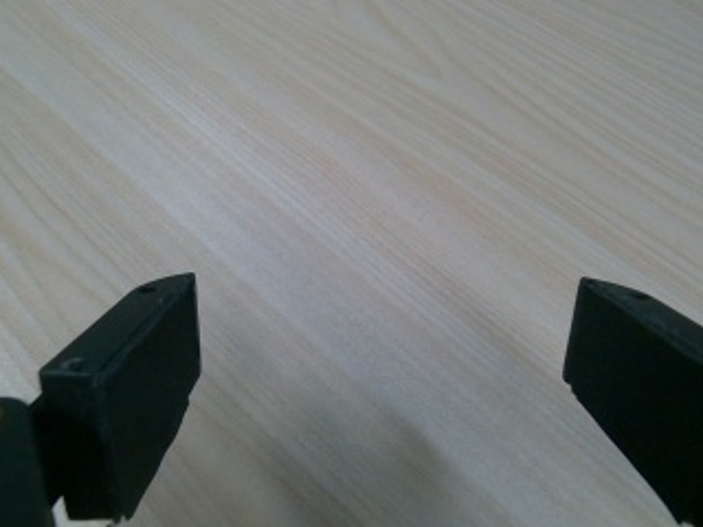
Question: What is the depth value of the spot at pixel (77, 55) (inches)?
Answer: ~7 in.

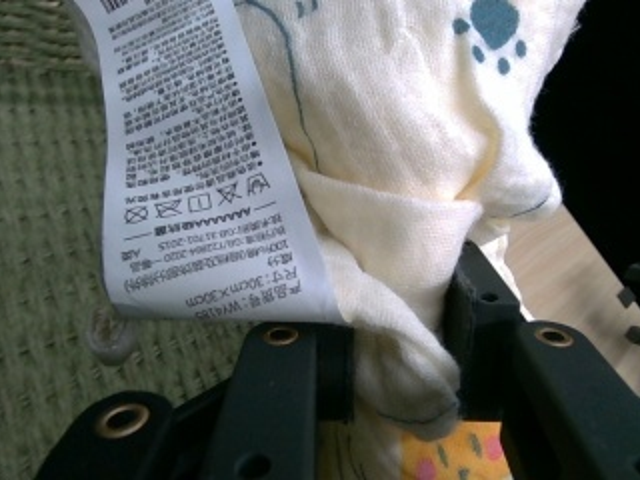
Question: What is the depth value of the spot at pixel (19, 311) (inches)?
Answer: ~9 in.

